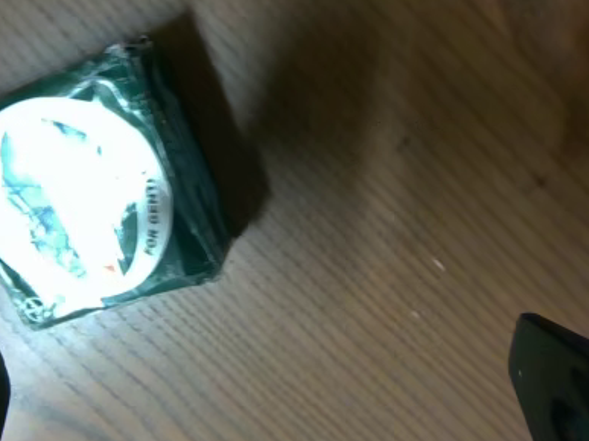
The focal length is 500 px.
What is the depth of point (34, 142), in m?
0.115
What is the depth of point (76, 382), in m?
0.174
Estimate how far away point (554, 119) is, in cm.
12.7
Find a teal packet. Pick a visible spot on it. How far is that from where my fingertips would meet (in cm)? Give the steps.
Where the fingertips would meet: at (242, 372), depth ~ 9.5 cm
Teal packet: at (73, 172), depth ~ 11.6 cm
Ahead = object depth - fingertip depth = 11.6 - 9.5 = 2.1 cm
Right of the fingertips ~ -4.0 cm
Down from the fingertips ~ -3.9 cm
Distance = sqrt(ahead**2 + right**2 + down**2) = sqrt(2.1**2 + (-4.0)**2 + (-3.9)**2) = 6.0 cm
